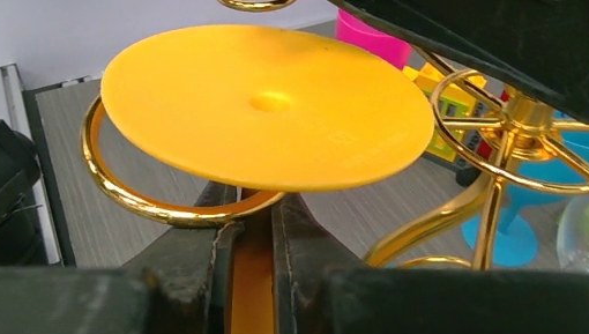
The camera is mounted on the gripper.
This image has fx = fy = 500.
Looking at the spot at pixel (579, 106) and the spot at pixel (102, 257), what sits nearer the lens is the spot at pixel (579, 106).
From the lens, the spot at pixel (191, 130) is about 97 mm away.
The distance from the camera to the spot at pixel (199, 79) is 112 mm.
The Euclidean distance from the spot at pixel (457, 46) to the spot at pixel (102, 257) measures 426 mm.
Between the spot at pixel (433, 253) and the spot at pixel (6, 53), the one closer to the camera is the spot at pixel (433, 253).
The spot at pixel (457, 46) appears at a camera distance of 131 mm.
The 3D distance between the spot at pixel (191, 130) and the spot at pixel (433, 253) comes to 448 mm.
